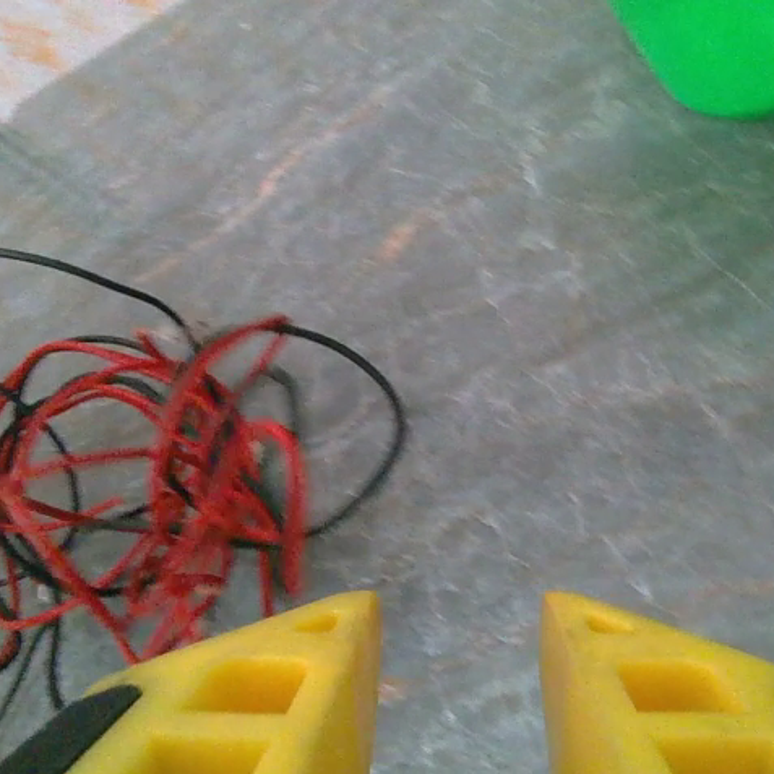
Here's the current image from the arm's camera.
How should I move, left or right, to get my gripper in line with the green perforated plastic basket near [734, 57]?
Right.
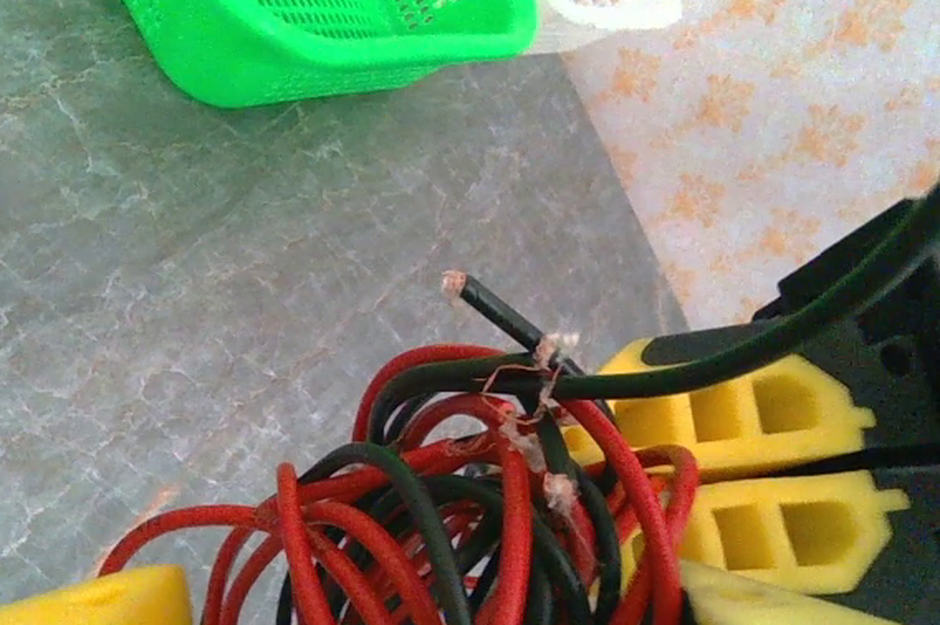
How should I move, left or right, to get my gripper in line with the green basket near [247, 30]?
Left.
